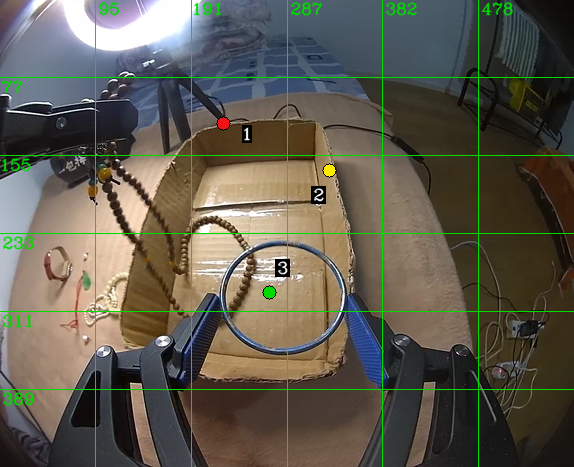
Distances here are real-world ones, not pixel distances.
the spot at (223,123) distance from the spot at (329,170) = 263 millimeters
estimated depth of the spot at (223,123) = 356 millimeters
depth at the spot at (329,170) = 201 millimeters
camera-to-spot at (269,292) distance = 197 millimeters
